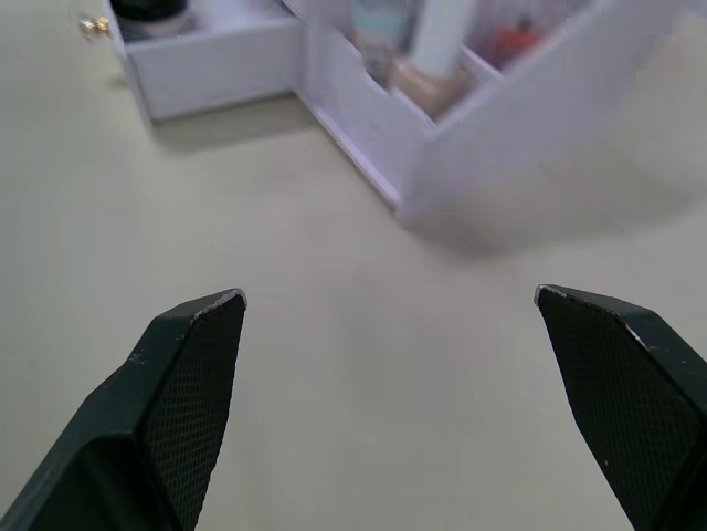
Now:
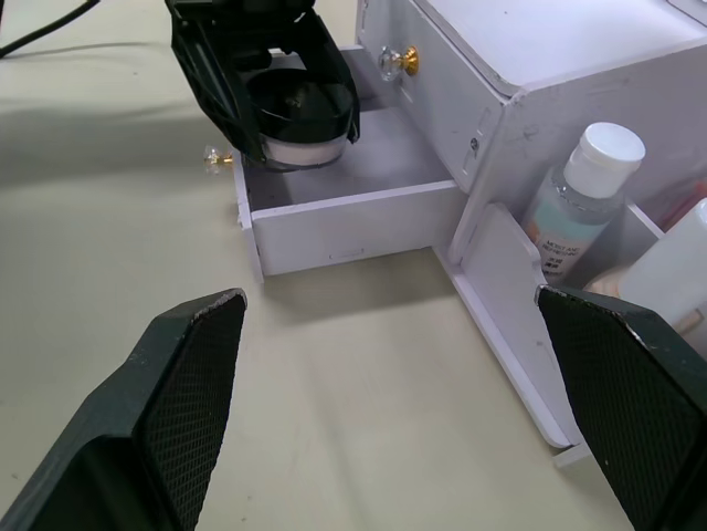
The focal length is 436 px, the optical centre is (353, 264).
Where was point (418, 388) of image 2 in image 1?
[291, 186]
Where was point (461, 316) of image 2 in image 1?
[324, 139]
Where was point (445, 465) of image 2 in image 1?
[316, 228]
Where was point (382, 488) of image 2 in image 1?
[267, 246]
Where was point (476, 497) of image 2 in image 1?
[340, 244]
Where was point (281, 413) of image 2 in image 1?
[179, 210]
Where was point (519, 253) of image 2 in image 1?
[349, 61]
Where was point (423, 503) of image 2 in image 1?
[300, 252]
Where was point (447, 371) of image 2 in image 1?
[314, 173]
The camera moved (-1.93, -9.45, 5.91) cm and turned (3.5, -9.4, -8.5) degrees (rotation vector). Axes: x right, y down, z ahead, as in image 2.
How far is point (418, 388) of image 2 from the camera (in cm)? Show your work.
Same point in image 1: (291, 186)
Lens distortion: small
With the camera's turn undone = (291, 186) rotated by (-3.5, 9.4, 8.5) degrees = (373, 211)
Disparity in y = 211 - 388 = -177 px
Pixels from centre = 211 - 264 = -53 px
Depth = (focal length * move down - pixels from centre * move ahead) / disparity = (436 * (-9.45) - (-53) * 5.91) / (-177) = (-4120.2 - (-313.23)) / (-177) = -3806.97 / (-177) = 21.5 cm
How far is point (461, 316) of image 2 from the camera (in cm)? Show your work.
Same point in image 1: (324, 139)
Lens distortion: small
With the camera's turn undone = (324, 139) rotated by (-3.5, 9.4, 8.5) degrees = (412, 169)
Disparity in y = 169 - 316 = -147 px
Pixels from centre = 169 - 264 = -95 px
Depth = (focal length * move down - pixels from centre * move ahead) / disparity = (436 * (-9.45) - (-95) * 5.91) / (-147) = (-4120.2 - (-561.45)) / (-147) = -3558.75 / (-147) = 24.2 cm
